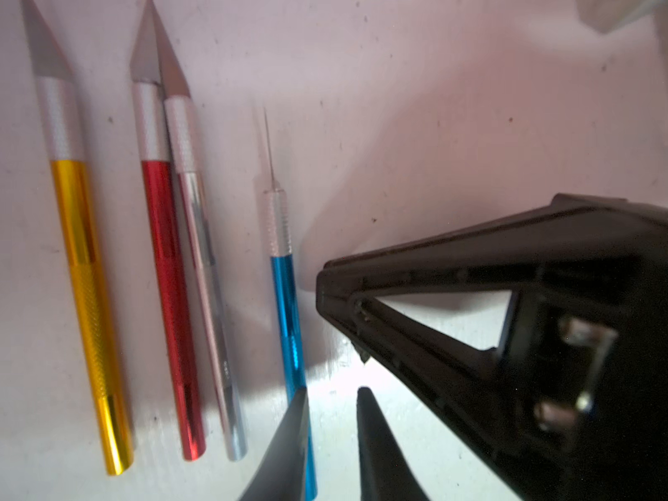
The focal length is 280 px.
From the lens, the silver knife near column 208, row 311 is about 9.3 cm away.
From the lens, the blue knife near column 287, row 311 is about 9.8 cm away.
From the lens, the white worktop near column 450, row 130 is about 10.8 cm away.
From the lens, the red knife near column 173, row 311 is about 8.9 cm away.
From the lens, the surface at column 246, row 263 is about 9.7 cm away.
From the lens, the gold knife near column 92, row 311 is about 8.3 cm away.
